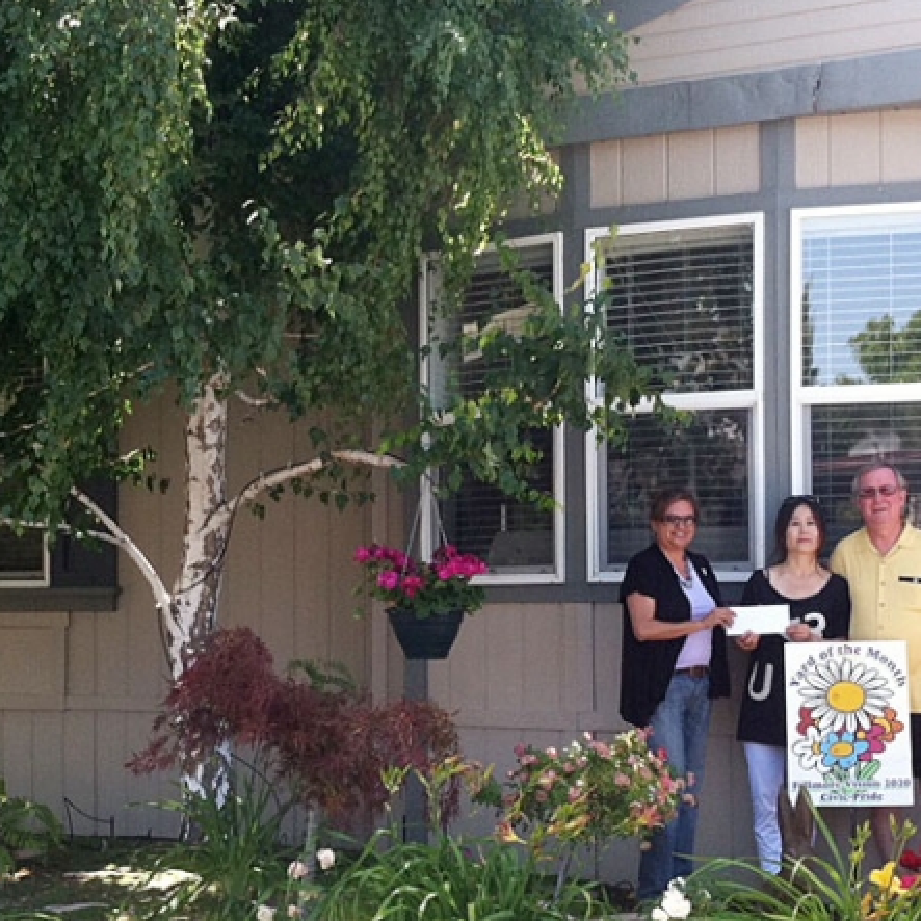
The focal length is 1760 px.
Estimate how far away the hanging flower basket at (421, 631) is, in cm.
745.7
